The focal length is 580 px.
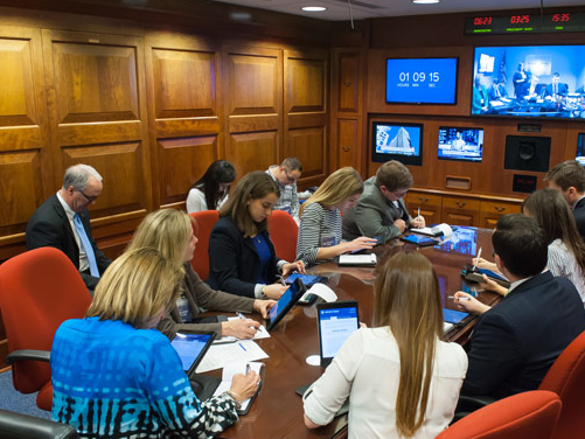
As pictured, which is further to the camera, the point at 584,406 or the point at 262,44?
the point at 262,44

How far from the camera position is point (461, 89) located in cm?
577

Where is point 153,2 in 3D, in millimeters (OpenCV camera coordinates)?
(-1013, -1586, 4355)

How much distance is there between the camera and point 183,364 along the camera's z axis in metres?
2.10

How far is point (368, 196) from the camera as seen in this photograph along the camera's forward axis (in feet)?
13.1

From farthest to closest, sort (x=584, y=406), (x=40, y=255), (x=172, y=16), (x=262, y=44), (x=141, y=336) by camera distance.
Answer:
(x=262, y=44) > (x=172, y=16) > (x=40, y=255) > (x=584, y=406) > (x=141, y=336)

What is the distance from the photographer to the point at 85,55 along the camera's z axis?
13.4 ft

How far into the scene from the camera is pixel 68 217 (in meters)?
3.50

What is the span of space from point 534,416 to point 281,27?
4991 mm

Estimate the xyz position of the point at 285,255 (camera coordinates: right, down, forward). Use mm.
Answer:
(-43, 231, 3734)

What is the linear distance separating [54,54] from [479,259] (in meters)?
3.01

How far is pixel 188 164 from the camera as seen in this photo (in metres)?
4.91

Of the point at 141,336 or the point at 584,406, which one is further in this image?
the point at 584,406

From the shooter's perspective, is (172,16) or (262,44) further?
(262,44)

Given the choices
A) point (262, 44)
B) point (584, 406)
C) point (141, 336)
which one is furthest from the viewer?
point (262, 44)

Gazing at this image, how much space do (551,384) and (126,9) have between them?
12.4 feet

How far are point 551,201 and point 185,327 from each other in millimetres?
1868

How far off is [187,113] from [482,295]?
2.98 m

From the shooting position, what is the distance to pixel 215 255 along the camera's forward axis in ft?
9.66

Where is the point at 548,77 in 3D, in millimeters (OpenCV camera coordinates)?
(2380, -1319, 5296)

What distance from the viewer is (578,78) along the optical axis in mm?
5142

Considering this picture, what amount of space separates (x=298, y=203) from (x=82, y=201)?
2.34m

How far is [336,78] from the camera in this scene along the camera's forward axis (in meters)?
6.45
